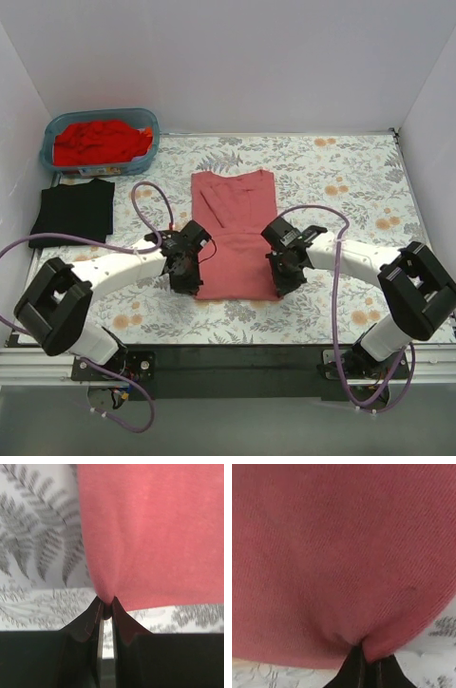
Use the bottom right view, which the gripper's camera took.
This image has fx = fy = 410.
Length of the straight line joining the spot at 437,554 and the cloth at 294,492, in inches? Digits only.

1.7

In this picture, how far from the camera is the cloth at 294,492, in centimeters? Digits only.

11.5

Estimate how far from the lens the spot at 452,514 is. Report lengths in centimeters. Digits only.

10.7

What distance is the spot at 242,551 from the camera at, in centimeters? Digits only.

13.0

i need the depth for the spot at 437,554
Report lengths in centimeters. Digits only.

11.4

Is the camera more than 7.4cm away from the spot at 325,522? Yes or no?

yes

